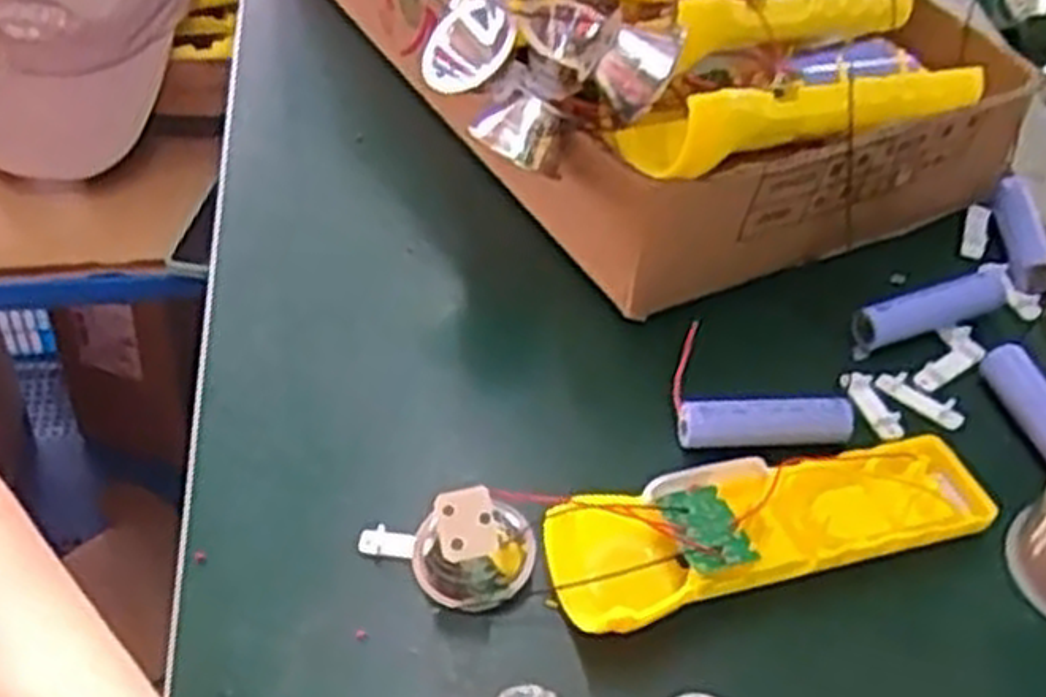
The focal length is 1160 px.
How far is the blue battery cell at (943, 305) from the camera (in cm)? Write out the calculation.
Edges: (852, 338), (1011, 282)
Physical size ~ 7.4 cm
Size in the image = sqrt((1011 - 852)**2 + (338 - 282)**2) = 169 px
Distance from the camera = focal length * physical size / size in the image = 1160 * 7.4 / 169 = 50.8 cm
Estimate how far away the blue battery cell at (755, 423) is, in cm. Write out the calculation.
Edges: (676, 427), (855, 422)
Physical size ~ 7.1 cm
Size in the image = sqrt((855 - 676)**2 + (427 - 422)**2) = 179 px
Distance from the camera = focal length * physical size / size in the image = 1160 * 7.1 / 179 = 46.0 cm
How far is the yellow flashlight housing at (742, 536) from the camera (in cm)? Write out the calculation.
Edges: (548, 581), (978, 481)
Physical size ~ 16.0 cm
Size in the image = sqrt((978 - 548)**2 + (581 - 481)**2) = 441 px
Distance from the camera = focal length * physical size / size in the image = 1160 * 16.0 / 441 = 42.1 cm
